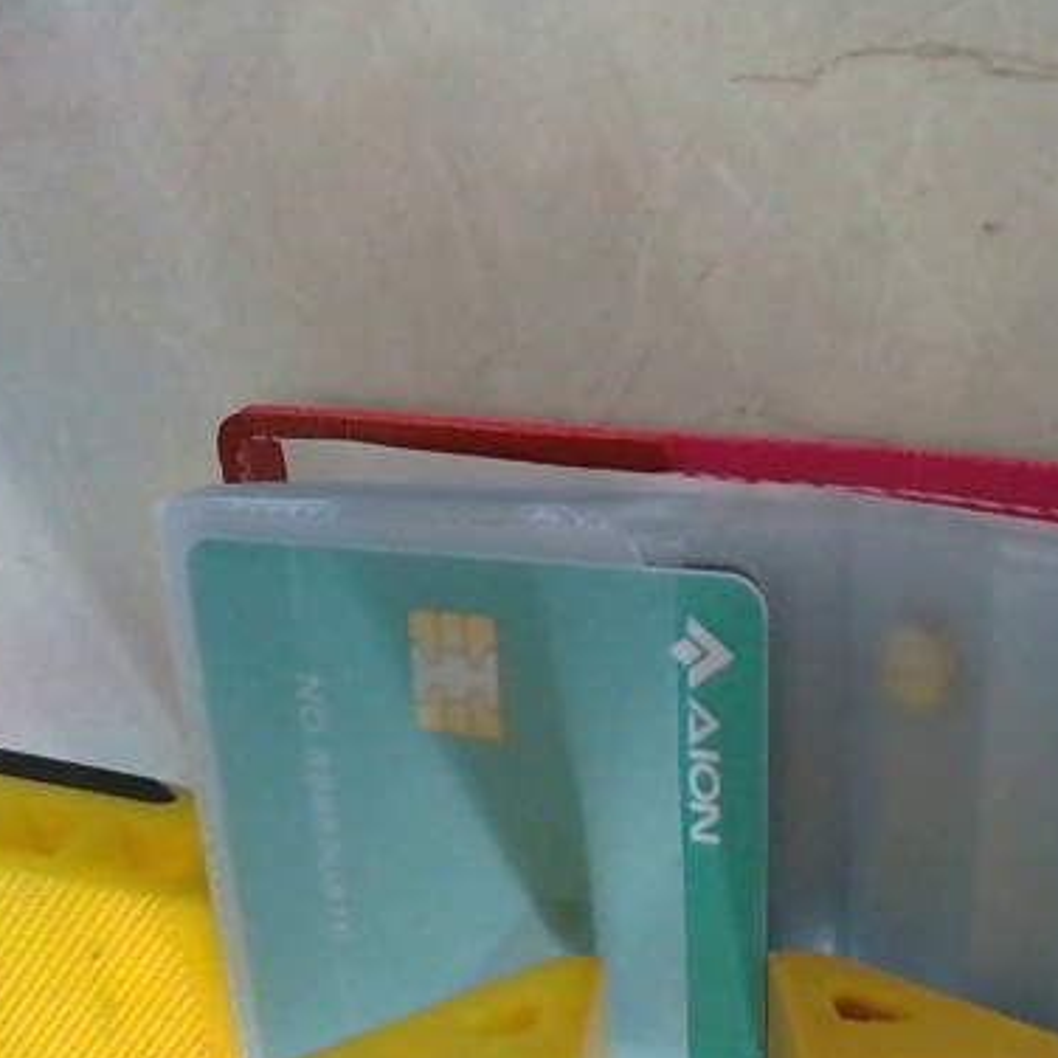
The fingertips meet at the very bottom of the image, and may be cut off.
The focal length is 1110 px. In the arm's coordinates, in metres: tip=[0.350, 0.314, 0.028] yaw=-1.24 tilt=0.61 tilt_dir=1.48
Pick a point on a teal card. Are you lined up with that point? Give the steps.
Teal card: at (493, 763)
Going straight down, the gripper lands at: (683, 1017)
Error right in the picture ≈ -0.016 m
Error up in the picture ≈ 0.021 m
Picture right, in the arm's axes = (cos(yaw), sin(yaw)) = (cos(-1.24), sin(-1.24)) = (0.325, -0.946)
Picture up, in the arm's axes = (-sin(yaw), cos(yaw)) = (0.946, 0.325)
Move = error right · picture right + error up · picture up = -0.016 · (0.325, -0.946) + 0.021 · (0.946, 0.325) = (0.015, 0.022) m
Target = tip + move = (0.350, 0.314) + (0.015, 0.022) = (0.365, 0.336) m
Distance to move = √(0.015² + 0.022²) = 0.027 m
Lined up (within 0.02 m)? 0.027 ≥ 0.02, so no
